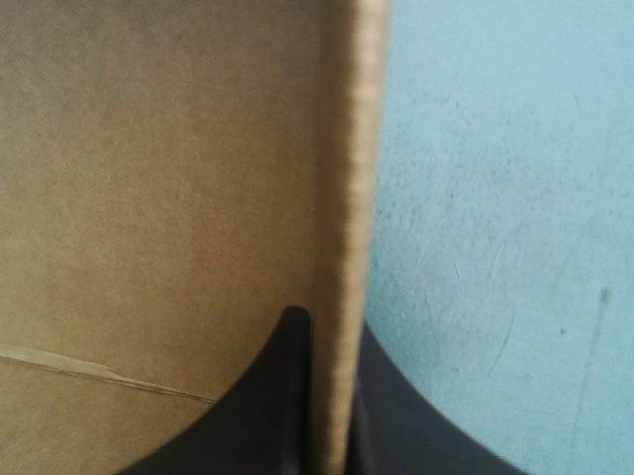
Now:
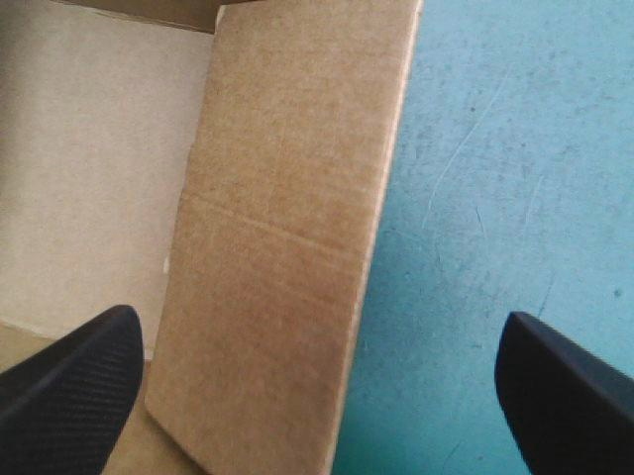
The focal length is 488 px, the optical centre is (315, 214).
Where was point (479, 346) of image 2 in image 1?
[457, 369]
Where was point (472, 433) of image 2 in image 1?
hidden
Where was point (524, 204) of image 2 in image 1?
[490, 263]
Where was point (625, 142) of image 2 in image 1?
[562, 222]
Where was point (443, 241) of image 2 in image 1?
[430, 288]
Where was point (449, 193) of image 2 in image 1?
[435, 252]
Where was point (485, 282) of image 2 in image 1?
[462, 320]
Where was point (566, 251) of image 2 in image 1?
[522, 300]
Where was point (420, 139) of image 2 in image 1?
[413, 214]
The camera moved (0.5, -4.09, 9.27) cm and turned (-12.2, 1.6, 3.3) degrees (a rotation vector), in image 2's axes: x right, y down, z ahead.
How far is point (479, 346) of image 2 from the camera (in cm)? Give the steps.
In image 1: (457, 369)
Lens distortion: small
Without the rotation = (457, 369) rotated by (12.2, -1.6, -3.3) degrees = (442, 252)
Disparity in y = 252 − 346 = -94 px
Pixels from centre = 252 − 214 = 38 px
Depth = (focal length × move down − pixels from centre × move ahead) / disparity = (488 × (-4.09) − 38 × 9.27) / (-94) = (-1995.92 − 352.26) / (-94) = -2348.18 / (-94) = 25.0 cm
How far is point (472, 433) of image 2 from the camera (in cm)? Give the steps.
In image 1: hidden, so can't triangulate
Depth ≈ 25.1 cm
